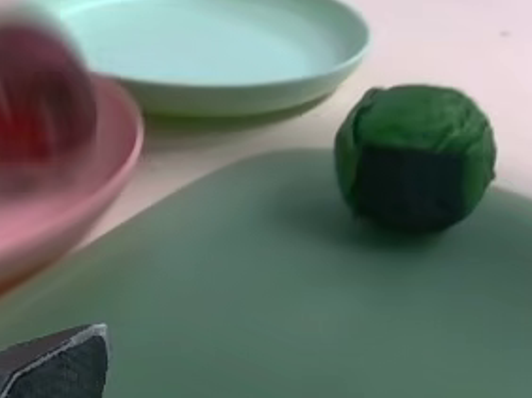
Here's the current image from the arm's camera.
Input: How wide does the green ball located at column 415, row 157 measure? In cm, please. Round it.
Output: 6 cm.
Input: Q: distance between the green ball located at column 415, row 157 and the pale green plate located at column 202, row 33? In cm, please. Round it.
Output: 24 cm.
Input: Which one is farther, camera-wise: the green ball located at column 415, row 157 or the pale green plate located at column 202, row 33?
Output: The pale green plate.
